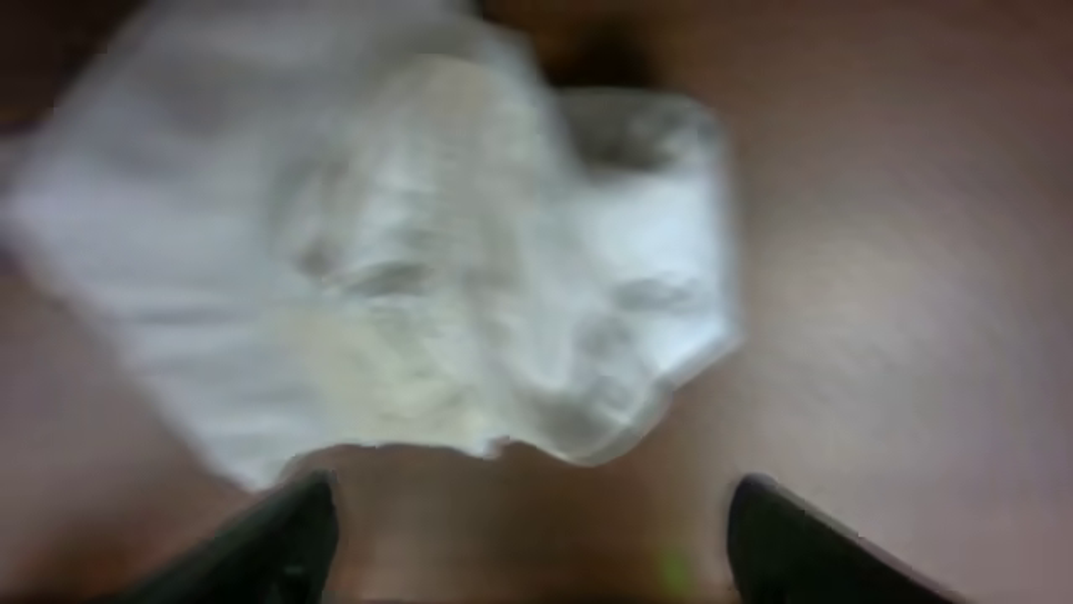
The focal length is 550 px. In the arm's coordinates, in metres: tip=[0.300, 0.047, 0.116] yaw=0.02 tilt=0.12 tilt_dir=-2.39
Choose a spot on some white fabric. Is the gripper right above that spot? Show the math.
White fabric: at (389, 250)
Spot straight below the gripper: (565, 227)
Offset right in the image ~ -0.044 m
Offset up in the image ~ 0.018 m, ignoring height (the point only appears below the landing spot because of the viewpoint)
Image right, in the arm's axes = (cos(yaw), sin(yaw)) = (cos(0.02), sin(0.02)) = (1.000, 0.020)
Image up, in the arm's axes = (-sin(yaw), cos(yaw)) = (-0.020, 1.000)
Move = offset right * image right + offset up * image up = -0.044 * (1.000, 0.020) + 0.018 * (-0.020, 1.000) = (-0.044, 0.017) m
Target = tip + move = (0.300, 0.047) + (-0.044, 0.017) = (0.256, 0.064) m
Distance to move = sqrt((-0.044)**2 + 0.017**2) = 0.047 m
Lined up (within 0.02 m)? 0.047 >= 0.02, so no
